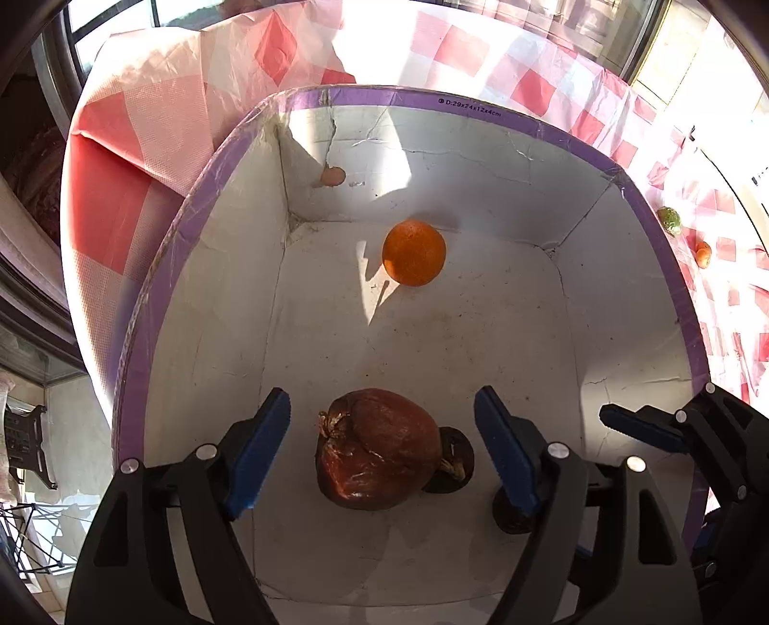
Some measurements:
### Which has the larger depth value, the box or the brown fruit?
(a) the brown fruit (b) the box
(b)

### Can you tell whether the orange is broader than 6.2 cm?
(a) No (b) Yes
(a)

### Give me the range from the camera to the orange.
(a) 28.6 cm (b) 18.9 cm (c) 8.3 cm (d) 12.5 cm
(b)

